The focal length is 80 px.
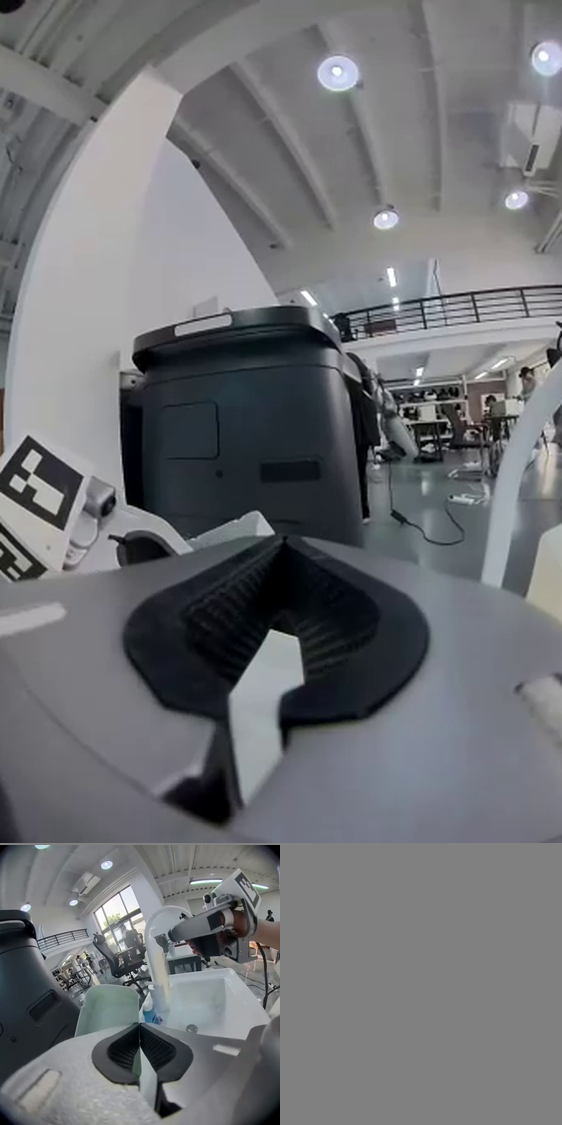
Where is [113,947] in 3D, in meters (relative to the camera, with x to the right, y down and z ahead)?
(-0.837, -1.218, 2.456)

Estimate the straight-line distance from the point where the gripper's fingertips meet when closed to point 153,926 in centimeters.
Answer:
25.6

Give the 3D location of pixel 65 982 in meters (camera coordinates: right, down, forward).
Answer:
(-2.756, -0.097, 2.406)

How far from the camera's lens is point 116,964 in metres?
1.318

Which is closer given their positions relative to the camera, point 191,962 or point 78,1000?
point 191,962

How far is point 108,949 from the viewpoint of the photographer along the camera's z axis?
1.348 m

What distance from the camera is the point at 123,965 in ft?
4.458

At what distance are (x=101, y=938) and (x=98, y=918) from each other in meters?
5.082

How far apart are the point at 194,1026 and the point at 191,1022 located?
0.030m

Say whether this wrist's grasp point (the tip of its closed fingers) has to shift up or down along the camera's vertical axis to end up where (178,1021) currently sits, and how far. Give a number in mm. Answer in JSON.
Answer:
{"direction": "down", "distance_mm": 148}

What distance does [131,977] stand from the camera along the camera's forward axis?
153.6 cm

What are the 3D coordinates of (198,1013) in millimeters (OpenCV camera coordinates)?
(326, 160, 393)

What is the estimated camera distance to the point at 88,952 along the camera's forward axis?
15.204ft

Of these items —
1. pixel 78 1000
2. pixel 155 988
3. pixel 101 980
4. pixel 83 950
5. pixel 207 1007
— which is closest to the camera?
pixel 155 988

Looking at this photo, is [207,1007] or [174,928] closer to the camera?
[174,928]

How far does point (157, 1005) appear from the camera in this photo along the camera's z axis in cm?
30.4

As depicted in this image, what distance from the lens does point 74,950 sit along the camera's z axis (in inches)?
169.37

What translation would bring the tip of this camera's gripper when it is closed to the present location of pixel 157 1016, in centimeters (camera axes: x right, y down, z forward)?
(6.6, 7.2, 19.7)

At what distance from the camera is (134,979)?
154.1cm

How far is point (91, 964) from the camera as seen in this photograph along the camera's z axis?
13.345ft

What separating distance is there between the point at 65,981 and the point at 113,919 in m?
4.294

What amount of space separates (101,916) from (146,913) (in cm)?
302.7

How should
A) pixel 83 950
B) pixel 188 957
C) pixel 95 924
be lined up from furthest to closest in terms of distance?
pixel 83 950
pixel 95 924
pixel 188 957

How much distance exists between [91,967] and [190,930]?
4952mm

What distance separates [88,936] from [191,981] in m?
6.982

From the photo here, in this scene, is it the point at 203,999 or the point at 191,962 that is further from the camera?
the point at 191,962

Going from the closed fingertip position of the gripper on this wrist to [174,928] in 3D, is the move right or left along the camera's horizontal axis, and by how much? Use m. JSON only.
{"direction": "right", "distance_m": 0.048}
